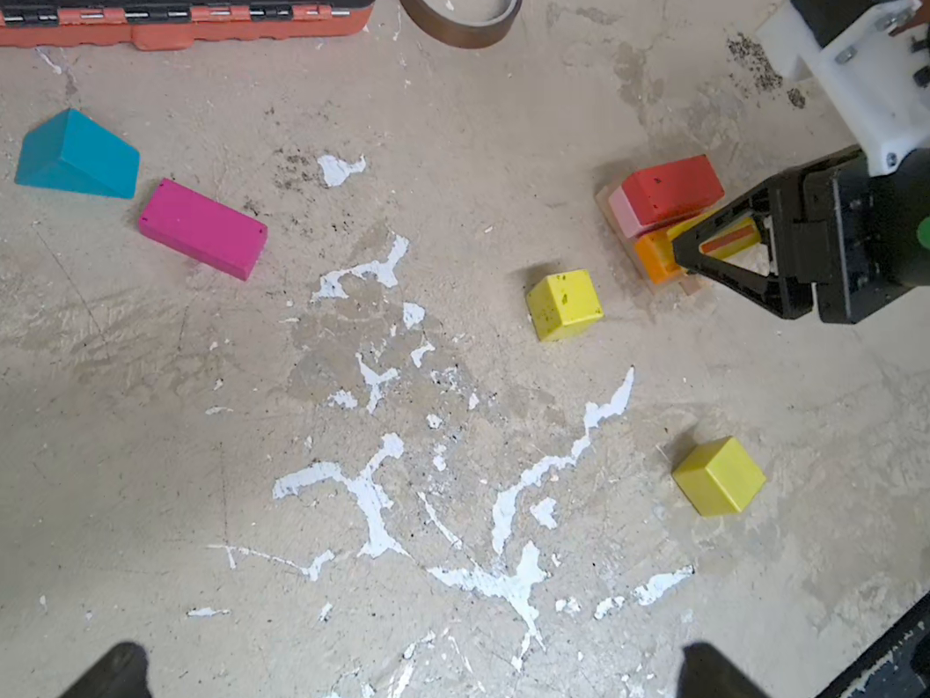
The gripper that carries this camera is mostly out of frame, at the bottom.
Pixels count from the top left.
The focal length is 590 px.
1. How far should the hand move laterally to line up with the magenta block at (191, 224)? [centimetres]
Left 11.4 cm.
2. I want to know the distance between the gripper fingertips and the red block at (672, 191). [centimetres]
35.0 cm.
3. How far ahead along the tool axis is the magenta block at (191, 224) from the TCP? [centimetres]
24.9 cm.
